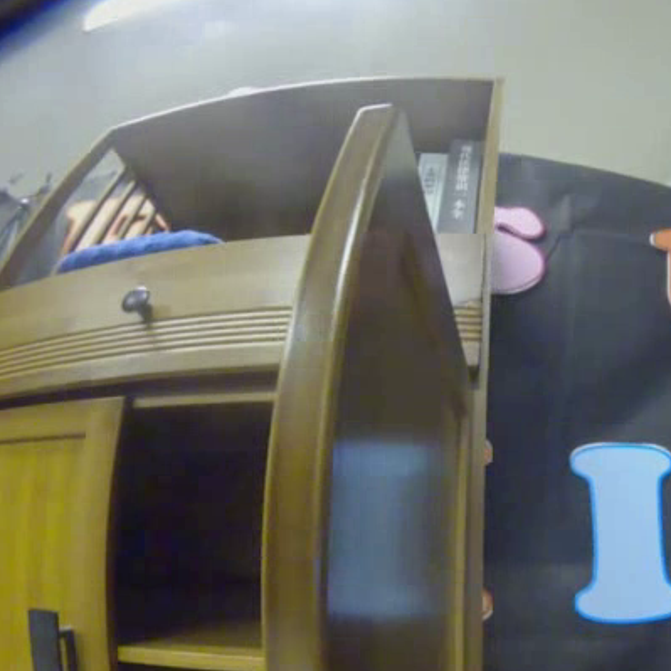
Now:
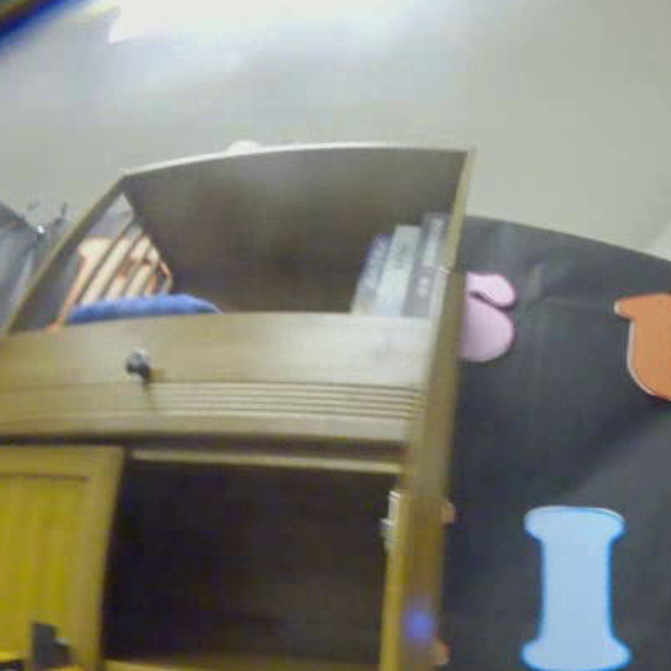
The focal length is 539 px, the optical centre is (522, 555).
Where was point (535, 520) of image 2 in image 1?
[581, 458]
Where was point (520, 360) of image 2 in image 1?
[553, 292]
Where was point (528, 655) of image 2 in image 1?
[582, 602]
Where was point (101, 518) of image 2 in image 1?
[101, 480]
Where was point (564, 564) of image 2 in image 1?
[613, 504]
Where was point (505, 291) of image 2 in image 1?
[532, 224]
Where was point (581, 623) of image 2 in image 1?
[634, 566]
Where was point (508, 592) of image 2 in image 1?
[559, 536]
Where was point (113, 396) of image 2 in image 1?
[111, 339]
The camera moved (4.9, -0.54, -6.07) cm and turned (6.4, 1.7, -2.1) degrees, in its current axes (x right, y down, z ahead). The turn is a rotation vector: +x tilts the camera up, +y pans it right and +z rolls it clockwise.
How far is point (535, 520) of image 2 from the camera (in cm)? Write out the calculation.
Same point in image 1: (581, 458)
Lens distortion: too large to triangulate
Estimated depth ≈ 89.6 cm
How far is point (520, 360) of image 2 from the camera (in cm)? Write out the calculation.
Same point in image 1: (553, 292)
Lens distortion: too large to triangulate
Estimated depth ≈ 93.3 cm
